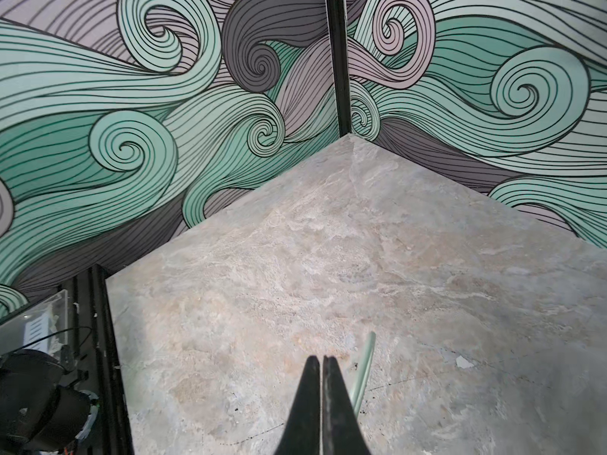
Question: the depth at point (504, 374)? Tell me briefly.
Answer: From the lens, point (504, 374) is about 12.5 inches away.

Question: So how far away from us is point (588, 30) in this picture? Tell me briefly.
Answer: The camera's distance to point (588, 30) comes out to 12.3 inches.

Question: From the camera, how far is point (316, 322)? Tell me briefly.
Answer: Along the camera's viewing axis, point (316, 322) is 16.4 inches out.

